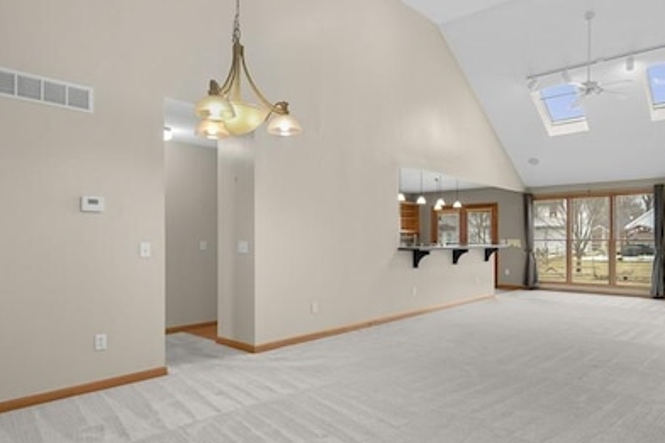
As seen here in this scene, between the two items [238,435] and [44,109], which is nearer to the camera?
[238,435]

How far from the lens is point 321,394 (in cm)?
370

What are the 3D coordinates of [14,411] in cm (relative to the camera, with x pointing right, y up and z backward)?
(-228, -137, -353)

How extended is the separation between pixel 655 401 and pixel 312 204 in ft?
12.7

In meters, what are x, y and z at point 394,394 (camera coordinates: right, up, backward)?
(0.51, -1.38, -3.66)

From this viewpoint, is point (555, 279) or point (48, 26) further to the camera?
point (555, 279)

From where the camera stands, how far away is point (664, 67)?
7191 mm

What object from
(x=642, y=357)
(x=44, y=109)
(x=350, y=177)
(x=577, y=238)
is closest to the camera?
(x=44, y=109)

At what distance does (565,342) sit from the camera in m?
5.30

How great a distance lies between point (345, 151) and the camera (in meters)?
6.03

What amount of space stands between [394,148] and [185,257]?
335 centimetres

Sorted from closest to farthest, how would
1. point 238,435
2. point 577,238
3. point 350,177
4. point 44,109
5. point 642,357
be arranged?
point 238,435 → point 44,109 → point 642,357 → point 350,177 → point 577,238

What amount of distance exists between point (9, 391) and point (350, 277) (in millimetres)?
3675

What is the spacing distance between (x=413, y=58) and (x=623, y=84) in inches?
142

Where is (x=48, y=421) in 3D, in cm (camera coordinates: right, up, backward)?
(-193, -137, -333)

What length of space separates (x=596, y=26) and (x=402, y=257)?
4.51 metres

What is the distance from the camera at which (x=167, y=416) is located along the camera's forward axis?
3.37m

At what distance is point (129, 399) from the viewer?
12.3 feet

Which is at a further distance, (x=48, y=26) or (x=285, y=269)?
(x=285, y=269)

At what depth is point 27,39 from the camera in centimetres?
367

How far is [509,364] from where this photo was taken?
14.6 feet

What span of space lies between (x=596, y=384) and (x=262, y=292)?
3.34 meters

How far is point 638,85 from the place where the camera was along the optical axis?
7292 mm
